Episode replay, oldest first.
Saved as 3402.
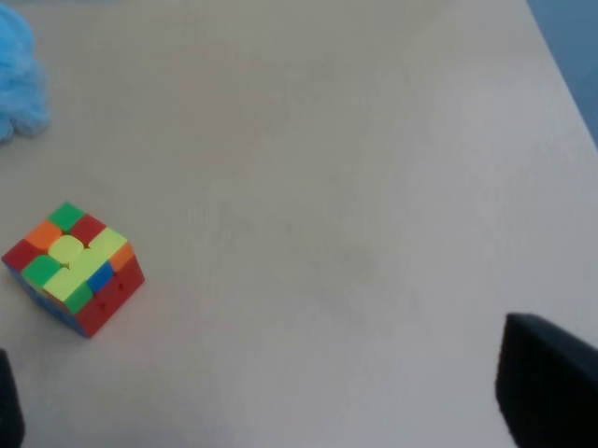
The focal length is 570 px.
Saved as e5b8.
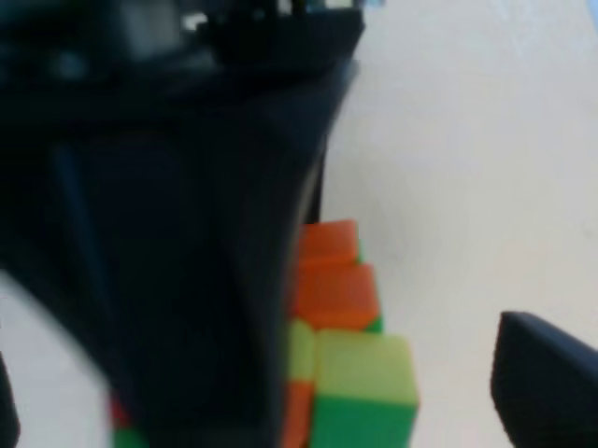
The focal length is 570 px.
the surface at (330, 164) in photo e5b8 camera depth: 46.4 centimeters
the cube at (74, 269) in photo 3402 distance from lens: 34.7 centimeters
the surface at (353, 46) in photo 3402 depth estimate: 55.9 centimeters
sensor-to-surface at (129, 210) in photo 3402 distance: 44.2 centimeters
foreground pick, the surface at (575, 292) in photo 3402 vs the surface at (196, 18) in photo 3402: The surface at (575, 292) in photo 3402
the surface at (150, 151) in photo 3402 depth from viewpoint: 47.7 centimeters
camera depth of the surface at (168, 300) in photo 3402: 39.9 centimeters
